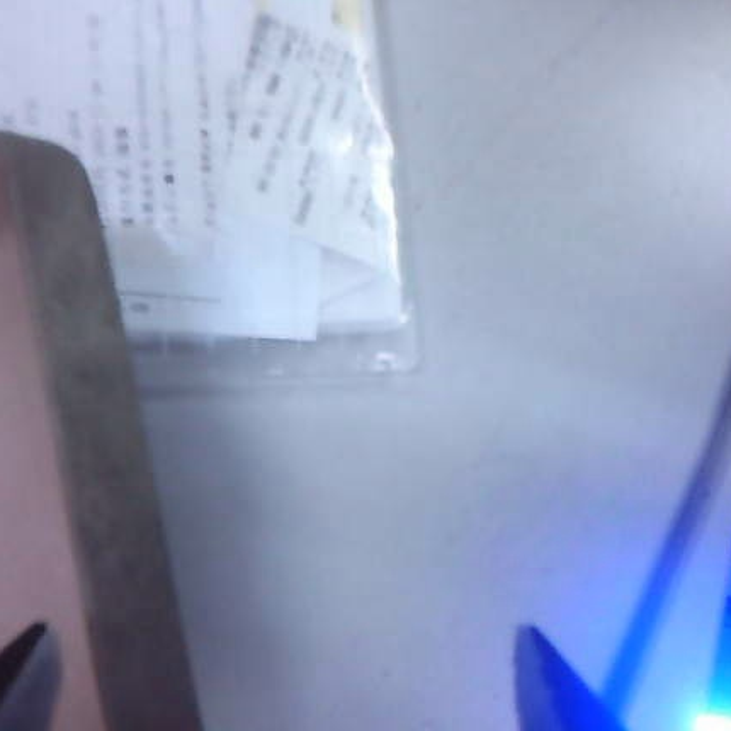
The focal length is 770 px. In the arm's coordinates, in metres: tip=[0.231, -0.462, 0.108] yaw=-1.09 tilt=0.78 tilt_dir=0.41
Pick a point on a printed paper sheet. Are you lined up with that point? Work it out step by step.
Printed paper sheet: at (242, 153)
Where the gripper would land if lowered straight down: (288, 594)
Error right in the image ≈ -0.015 m
Error up in the image ≈ 0.099 m
Image right, in the arm's axes = (cos(yaw), sin(yaw)) = (cos(-1.09), sin(-1.09)) = (0.462, -0.887)
Image up, in the arm's axes = (-sin(yaw), cos(yaw)) = (0.887, 0.462)
Move = error right * image right + error up * image up = -0.015 * (0.462, -0.887) + 0.099 * (0.887, 0.462) = (0.081, 0.059) m
New position = tip + move = (0.231, -0.462) + (0.081, 0.059) = (0.312, -0.403) m
Distance to move = sqrt(0.081^2 + 0.059^2) = 0.100 m
Lined up (within 0.02 m)? 0.100 >= 0.02, so no
